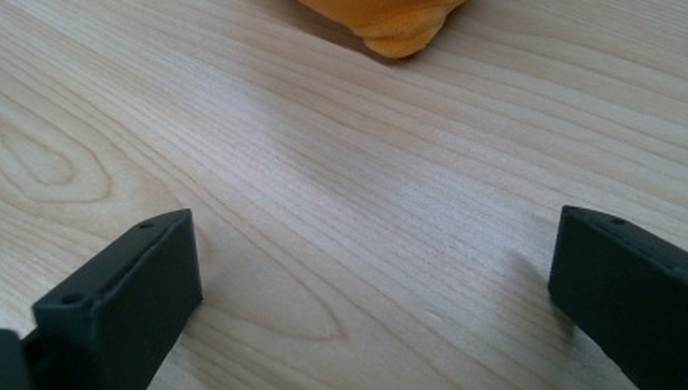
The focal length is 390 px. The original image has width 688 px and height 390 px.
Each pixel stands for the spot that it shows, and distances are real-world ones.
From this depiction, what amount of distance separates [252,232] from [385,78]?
7.1 centimetres

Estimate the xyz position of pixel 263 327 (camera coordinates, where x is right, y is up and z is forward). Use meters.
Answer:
(-0.020, -0.033, 0.097)

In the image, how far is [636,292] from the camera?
0.212 ft

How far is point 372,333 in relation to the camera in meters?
0.097

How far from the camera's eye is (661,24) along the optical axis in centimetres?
15.2

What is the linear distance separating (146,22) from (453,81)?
0.118 metres

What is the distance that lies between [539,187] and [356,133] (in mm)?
58

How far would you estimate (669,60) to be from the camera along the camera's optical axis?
14.3 centimetres

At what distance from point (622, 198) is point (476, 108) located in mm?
51

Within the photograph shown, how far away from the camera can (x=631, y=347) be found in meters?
0.066

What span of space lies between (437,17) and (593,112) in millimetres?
62

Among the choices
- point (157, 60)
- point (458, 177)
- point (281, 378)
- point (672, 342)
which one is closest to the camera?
point (672, 342)

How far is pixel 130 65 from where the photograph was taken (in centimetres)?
13.8

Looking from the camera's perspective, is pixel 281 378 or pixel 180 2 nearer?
pixel 281 378

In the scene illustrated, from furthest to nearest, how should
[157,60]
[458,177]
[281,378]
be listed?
[157,60]
[458,177]
[281,378]

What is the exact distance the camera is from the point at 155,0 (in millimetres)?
155

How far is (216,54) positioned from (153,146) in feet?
0.140

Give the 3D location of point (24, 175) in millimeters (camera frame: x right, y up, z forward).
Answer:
(-97, 6, 116)

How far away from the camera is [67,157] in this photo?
120mm

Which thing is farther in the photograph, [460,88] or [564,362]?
[460,88]

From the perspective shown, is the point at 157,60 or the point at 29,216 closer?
the point at 29,216

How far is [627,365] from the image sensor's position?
67 millimetres

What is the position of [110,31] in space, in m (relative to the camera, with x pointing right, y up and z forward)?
(-0.089, 0.062, 0.146)
